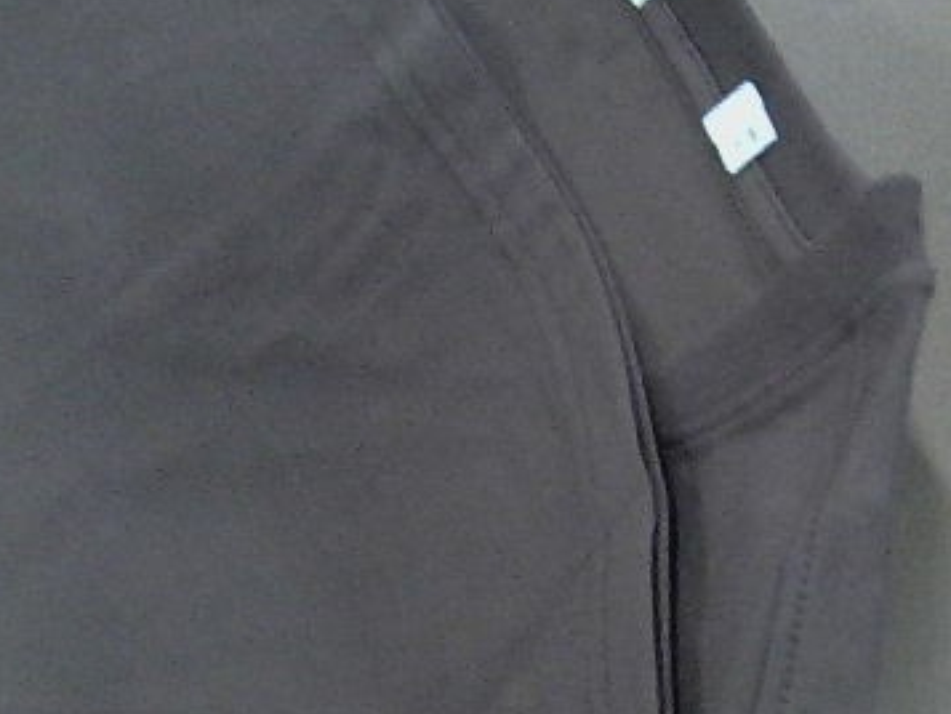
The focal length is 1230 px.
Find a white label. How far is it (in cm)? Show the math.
Position in the image: (741, 129)
Edges: (725, 99), (755, 155)
Apparent span = √((755 − 725)² + (155 − 99)²) = 64 px
Physical span ≈ 1.5 cm
Distance from the camera = focal length × physical span / apparent span = 1230 × 1.5 / 64 = 28.8 cm
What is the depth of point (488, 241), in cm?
28.5
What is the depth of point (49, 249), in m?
0.316
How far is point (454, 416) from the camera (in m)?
0.293
